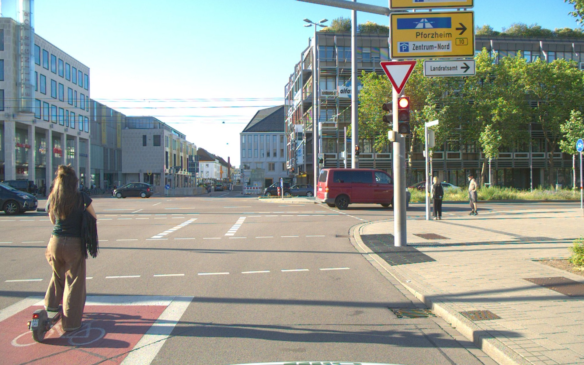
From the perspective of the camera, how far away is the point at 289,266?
867 cm

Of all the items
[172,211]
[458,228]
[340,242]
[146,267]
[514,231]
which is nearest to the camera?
[146,267]

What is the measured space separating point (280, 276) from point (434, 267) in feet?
8.88

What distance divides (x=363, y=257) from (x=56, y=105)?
73736mm

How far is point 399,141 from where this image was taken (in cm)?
6825

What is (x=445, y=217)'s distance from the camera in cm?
1916

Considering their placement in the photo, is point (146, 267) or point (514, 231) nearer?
point (146, 267)

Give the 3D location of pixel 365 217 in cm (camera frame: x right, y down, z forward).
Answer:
(275, 146, 1968)

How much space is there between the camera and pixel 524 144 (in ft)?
231

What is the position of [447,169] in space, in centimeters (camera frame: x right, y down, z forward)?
(2082, -133, 6767)

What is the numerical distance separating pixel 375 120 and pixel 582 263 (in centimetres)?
5311

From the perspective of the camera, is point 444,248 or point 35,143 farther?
point 35,143

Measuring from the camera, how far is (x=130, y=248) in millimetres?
10673

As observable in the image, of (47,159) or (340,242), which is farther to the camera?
(47,159)

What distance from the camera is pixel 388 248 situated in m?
11.0

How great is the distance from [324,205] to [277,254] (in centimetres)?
1607

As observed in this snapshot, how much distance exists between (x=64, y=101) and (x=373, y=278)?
78.4 m

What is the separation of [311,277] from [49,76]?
73717mm

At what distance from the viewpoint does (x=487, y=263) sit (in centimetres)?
850

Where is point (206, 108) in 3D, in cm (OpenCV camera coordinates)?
(-673, -505, 3652)

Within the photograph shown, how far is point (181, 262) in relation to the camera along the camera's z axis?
29.4ft

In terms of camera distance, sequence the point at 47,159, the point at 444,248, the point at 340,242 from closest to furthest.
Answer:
the point at 444,248 < the point at 340,242 < the point at 47,159

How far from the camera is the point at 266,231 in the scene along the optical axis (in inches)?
566
